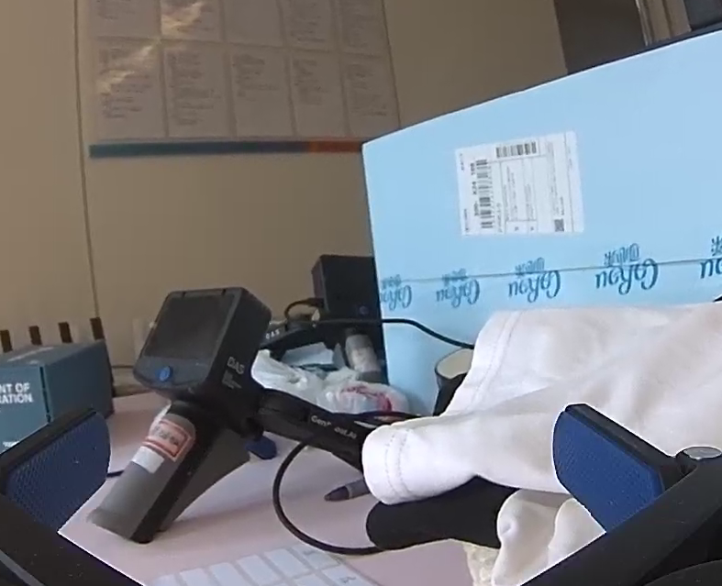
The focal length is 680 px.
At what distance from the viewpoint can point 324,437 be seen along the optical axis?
45.9cm

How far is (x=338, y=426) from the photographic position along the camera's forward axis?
0.460 meters

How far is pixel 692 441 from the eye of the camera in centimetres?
21.0

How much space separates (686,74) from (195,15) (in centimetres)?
197.7

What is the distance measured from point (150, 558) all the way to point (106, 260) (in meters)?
1.644

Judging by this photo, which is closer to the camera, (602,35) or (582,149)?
(582,149)

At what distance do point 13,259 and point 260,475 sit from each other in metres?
1.495

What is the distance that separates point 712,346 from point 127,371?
1.809 m

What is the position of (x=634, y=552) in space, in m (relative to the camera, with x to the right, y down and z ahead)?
(0.033, 0.032, 0.075)

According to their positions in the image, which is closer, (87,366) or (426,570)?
(426,570)

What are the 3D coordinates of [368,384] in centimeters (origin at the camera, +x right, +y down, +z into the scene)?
(0.7, 8.9, 66.5)

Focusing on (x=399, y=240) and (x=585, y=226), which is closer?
(x=585, y=226)

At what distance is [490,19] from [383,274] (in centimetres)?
256.6

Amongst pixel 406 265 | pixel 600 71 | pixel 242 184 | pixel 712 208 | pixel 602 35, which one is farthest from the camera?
pixel 602 35

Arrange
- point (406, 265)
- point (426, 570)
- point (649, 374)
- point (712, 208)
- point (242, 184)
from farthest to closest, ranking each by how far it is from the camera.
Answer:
point (242, 184)
point (406, 265)
point (712, 208)
point (426, 570)
point (649, 374)

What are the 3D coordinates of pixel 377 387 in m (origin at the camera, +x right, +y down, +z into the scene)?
(0.016, 0.091, 0.657)

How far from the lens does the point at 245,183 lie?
215.7 centimetres

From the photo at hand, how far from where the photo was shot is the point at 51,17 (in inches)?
69.73

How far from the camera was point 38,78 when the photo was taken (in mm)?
1753

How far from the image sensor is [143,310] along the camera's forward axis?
1949 mm

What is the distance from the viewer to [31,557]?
2.75 inches

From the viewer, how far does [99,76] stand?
1.866 meters

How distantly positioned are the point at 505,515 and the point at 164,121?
198.3cm
